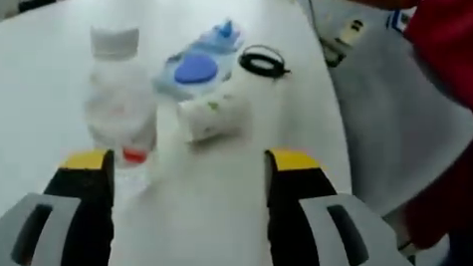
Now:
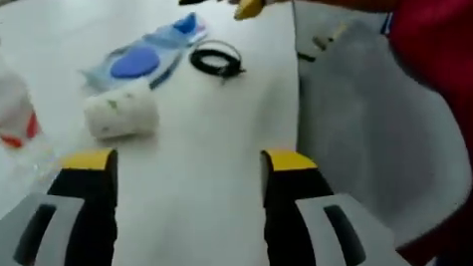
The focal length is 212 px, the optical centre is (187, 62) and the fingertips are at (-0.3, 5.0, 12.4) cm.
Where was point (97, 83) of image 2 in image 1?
[168, 89]
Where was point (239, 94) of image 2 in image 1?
[288, 93]
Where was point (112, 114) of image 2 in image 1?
[212, 115]
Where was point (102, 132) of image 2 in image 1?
[204, 133]
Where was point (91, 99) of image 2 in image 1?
[185, 103]
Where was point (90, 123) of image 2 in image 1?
[191, 125]
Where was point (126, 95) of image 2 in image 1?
[223, 96]
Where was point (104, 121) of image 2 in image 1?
[205, 122]
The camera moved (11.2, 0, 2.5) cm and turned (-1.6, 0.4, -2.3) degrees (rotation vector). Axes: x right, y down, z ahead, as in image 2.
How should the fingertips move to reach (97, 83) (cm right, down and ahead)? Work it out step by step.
Match in image 1: (168, 89)
Lens distortion: too large to triangulate
Estimated depth ≈ 31.6 cm
Right of the camera ≈ -14.5 cm
Down from the camera ≈ 3.3 cm
Offset = (right, down, depth) - fingertips = (-14.5, 3.3, 31.6) - (-0.3, 5.0, 12.4) = (-14.2, -1.7, 19.2) cm
Between the fingers? no
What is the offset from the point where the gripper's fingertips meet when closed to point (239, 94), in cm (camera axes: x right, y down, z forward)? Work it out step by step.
Match in image 1: (288, 93)
Lens distortion: too large to triangulate
Estimated depth ≈ 36.7 cm
Right of the camera ≈ 9.2 cm
Down from the camera ≈ 5.7 cm
Offset = (right, down, depth) - fingertips = (9.2, 5.7, 36.7) - (-0.3, 5.0, 12.4) = (9.5, 0.7, 24.3) cm
Between the fingers? no
